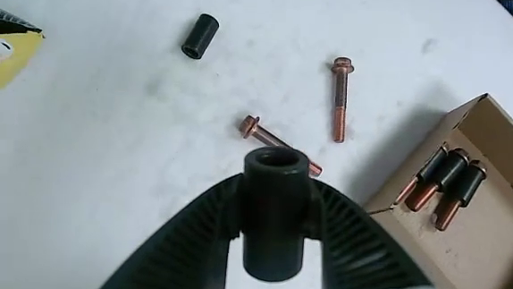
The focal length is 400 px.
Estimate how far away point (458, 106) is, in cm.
38.3
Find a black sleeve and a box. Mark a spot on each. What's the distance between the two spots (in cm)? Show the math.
Black sleeve: at (275, 209), depth ≈ 11.4 cm
Box: at (500, 179), depth ≈ 37.0 cm
Difference across the image ≈ 19.5 cm
Depth difference = 37.0 - 11.4 = 25.6 cm
Total distance = √(difference across the image² + depth difference²) = √(19.5² + 25.6²) = 32.2 cm
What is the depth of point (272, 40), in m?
0.350
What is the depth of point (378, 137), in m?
0.349
